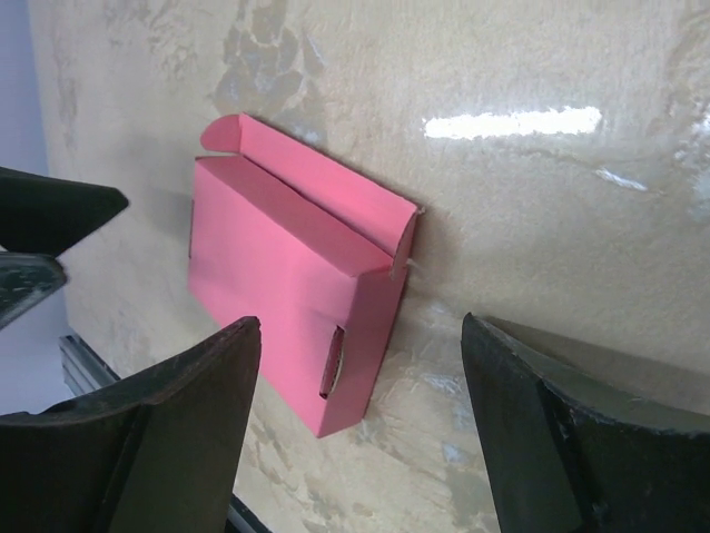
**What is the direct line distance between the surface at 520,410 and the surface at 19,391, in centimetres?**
It's about 79.0 centimetres.

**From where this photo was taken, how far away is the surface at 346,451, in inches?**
Depth: 8.3 inches.

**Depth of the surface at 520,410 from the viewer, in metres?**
0.092 metres.

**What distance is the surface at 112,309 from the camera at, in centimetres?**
About 46.5 centimetres.

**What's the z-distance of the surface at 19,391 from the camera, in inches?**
The surface at 19,391 sits about 25.7 inches away.

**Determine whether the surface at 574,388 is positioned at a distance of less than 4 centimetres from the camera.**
no

